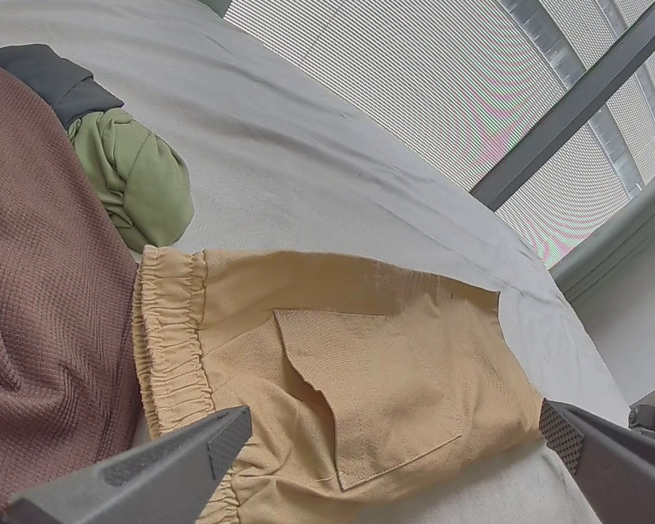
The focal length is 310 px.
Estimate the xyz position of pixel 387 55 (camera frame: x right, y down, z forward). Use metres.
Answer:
(0.197, -0.773, 1.007)

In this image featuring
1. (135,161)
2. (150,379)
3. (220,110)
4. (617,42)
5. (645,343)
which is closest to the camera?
(150,379)

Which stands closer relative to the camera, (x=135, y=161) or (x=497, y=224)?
(x=135, y=161)

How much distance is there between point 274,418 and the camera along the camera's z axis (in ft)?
0.511

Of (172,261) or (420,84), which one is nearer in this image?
(172,261)

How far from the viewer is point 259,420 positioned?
5.87 inches

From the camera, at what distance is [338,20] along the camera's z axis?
92.5cm

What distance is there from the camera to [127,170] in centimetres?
20.8

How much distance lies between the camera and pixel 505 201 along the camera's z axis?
132.2 centimetres

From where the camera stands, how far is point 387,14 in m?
0.901

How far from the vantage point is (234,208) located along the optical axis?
1.013 feet

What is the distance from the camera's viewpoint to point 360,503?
0.460 ft

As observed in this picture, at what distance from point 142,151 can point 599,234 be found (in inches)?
78.00

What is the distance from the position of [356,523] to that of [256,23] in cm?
129.8

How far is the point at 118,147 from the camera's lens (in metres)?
0.208

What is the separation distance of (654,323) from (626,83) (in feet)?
4.385

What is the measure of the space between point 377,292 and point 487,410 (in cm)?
14.9

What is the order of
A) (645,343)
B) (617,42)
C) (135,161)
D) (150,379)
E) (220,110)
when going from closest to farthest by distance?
1. (150,379)
2. (135,161)
3. (220,110)
4. (617,42)
5. (645,343)

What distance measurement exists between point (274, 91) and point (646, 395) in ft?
7.316

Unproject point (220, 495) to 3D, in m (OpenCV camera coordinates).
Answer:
(-0.051, 0.102, 0.117)

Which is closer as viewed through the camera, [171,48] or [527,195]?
[171,48]

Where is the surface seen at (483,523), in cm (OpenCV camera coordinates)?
(12.6, 23.6, 20.1)

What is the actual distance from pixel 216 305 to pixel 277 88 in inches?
23.92
